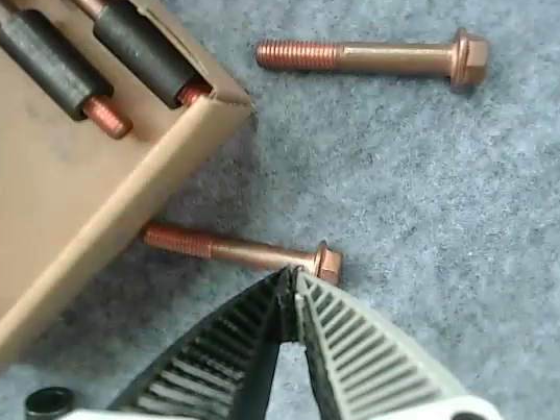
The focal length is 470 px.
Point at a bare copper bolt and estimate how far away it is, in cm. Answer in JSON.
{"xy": [322, 264], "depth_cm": 16.7}
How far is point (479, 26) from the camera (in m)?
0.157
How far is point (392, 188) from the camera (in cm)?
17.1
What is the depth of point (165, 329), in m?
0.191
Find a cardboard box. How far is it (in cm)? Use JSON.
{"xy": [70, 191], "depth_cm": 17.8}
